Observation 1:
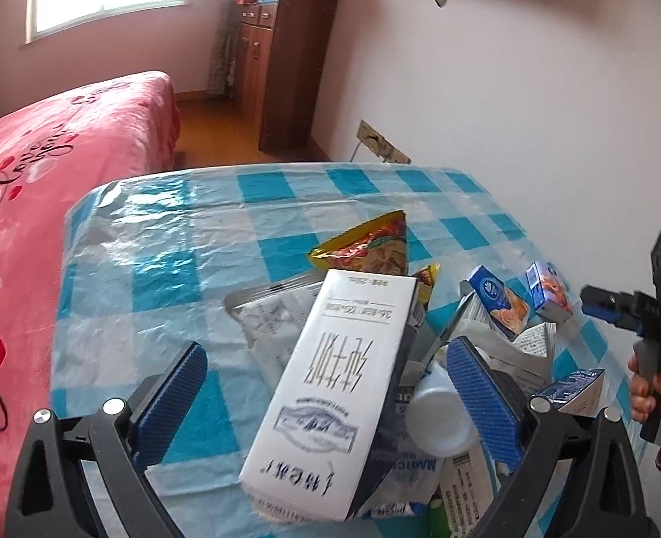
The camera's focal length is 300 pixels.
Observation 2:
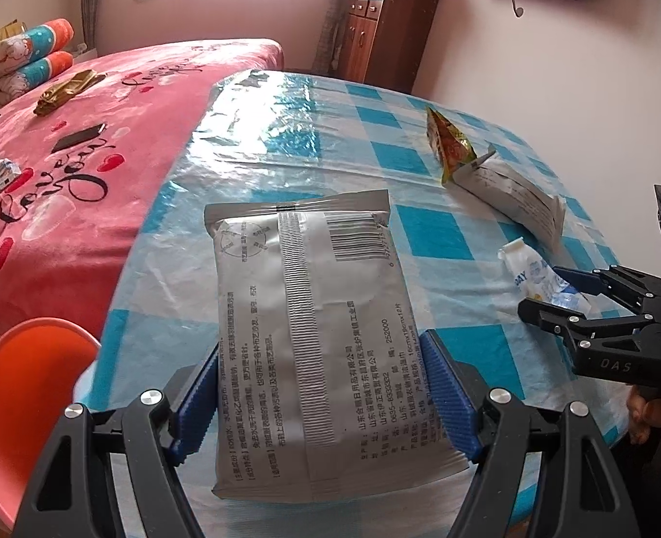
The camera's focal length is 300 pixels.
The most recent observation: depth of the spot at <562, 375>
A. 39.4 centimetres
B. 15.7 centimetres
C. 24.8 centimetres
B.

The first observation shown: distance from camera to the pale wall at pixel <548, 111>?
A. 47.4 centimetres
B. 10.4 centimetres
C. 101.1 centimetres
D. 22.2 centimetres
A.

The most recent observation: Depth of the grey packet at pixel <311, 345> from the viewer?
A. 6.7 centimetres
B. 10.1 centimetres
B.

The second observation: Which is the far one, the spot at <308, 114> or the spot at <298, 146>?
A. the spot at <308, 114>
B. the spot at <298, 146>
A.

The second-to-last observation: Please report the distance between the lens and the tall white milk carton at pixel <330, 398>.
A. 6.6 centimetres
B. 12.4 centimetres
B.

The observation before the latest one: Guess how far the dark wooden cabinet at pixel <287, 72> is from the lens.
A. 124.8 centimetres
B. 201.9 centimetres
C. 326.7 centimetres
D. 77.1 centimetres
A.

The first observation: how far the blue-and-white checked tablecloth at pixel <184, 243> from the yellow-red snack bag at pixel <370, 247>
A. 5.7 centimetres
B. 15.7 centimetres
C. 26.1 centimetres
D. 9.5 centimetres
B.

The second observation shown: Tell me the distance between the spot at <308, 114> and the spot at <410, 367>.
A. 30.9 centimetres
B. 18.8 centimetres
A.

